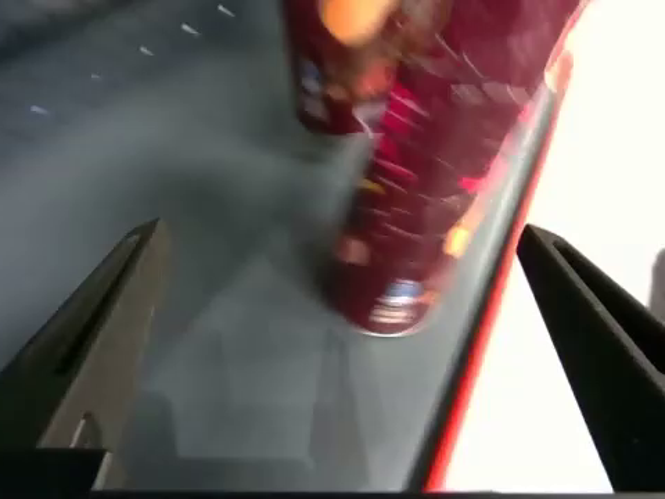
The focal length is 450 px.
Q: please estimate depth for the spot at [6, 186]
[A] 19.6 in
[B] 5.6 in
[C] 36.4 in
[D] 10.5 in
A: [D]
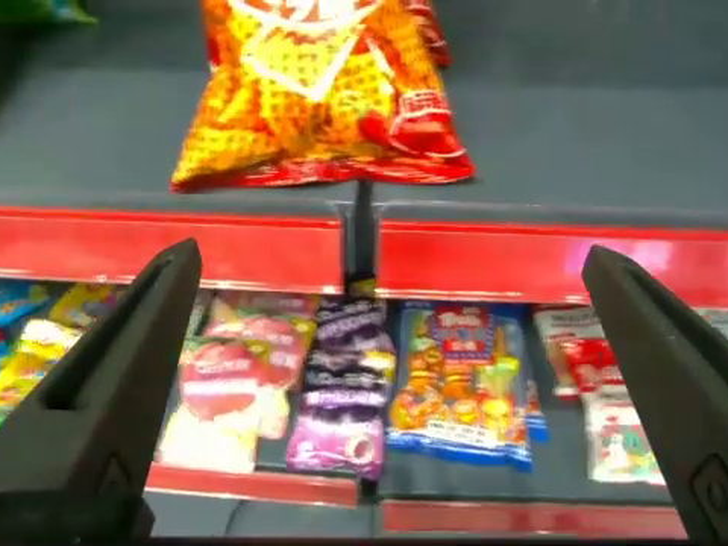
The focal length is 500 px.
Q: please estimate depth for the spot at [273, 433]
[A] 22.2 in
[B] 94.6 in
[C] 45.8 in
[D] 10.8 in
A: [A]
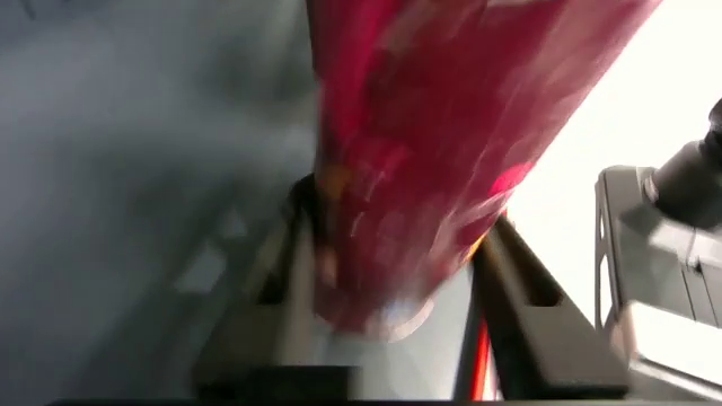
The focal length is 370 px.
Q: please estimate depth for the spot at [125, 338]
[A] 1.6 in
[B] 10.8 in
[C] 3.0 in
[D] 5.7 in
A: [D]
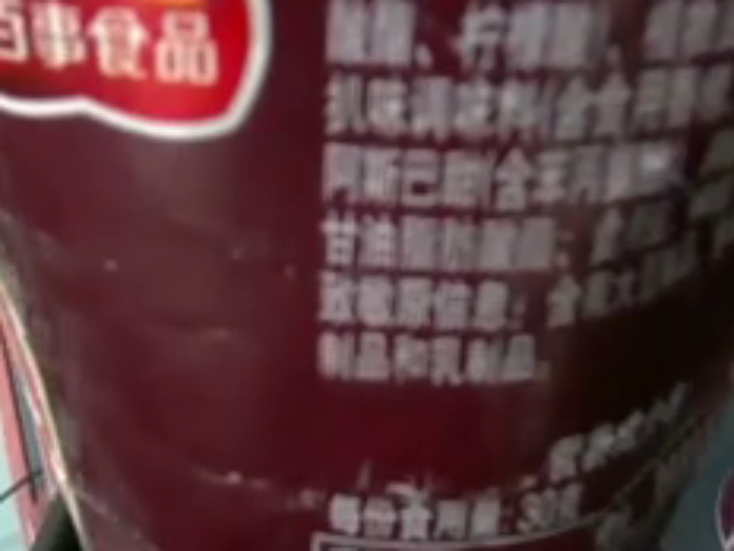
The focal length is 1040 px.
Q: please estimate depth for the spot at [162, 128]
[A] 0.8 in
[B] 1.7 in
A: [B]
